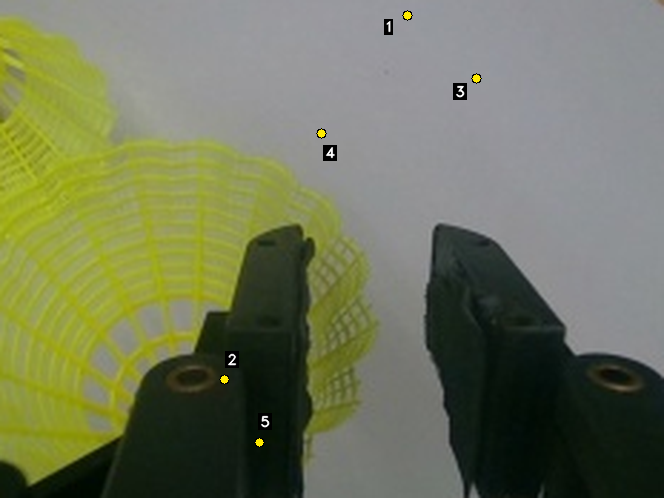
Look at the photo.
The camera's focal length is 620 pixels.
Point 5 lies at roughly 7.7 cm from the camera.
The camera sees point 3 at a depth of 23.4 cm.
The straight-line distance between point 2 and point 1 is 20.8 cm.
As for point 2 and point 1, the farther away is point 1.
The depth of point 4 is 21.1 cm.
